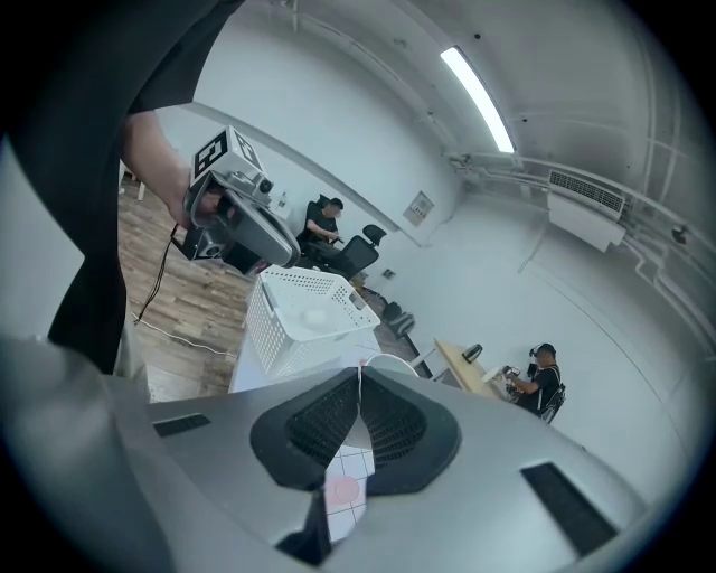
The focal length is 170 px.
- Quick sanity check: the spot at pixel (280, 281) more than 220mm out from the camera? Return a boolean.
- True
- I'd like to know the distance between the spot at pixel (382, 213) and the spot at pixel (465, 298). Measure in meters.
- Approximately 2.000m
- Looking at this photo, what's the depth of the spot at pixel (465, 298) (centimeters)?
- Approximately 240.5cm
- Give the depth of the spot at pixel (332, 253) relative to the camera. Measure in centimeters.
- Approximately 210.8cm
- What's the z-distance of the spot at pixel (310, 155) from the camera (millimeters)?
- Approximately 1991mm
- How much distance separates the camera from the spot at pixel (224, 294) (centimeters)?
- Approximately 133.0cm
